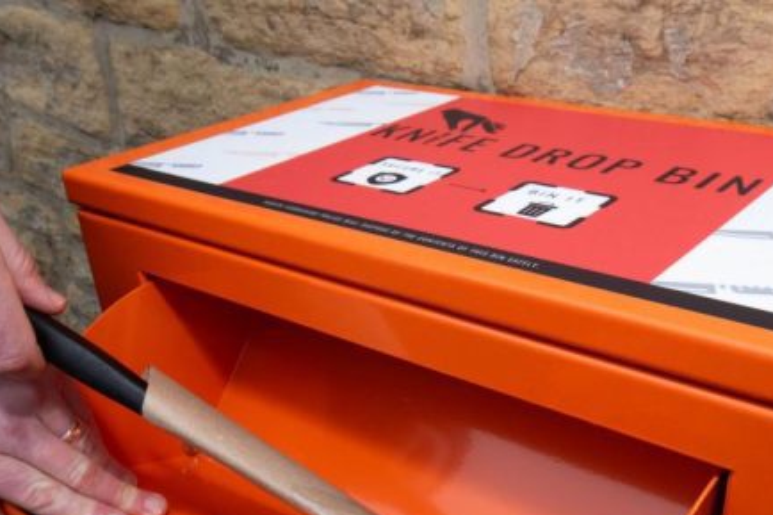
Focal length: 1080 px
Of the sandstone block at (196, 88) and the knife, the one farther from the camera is the sandstone block.
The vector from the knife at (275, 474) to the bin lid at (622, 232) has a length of 189 millimeters.
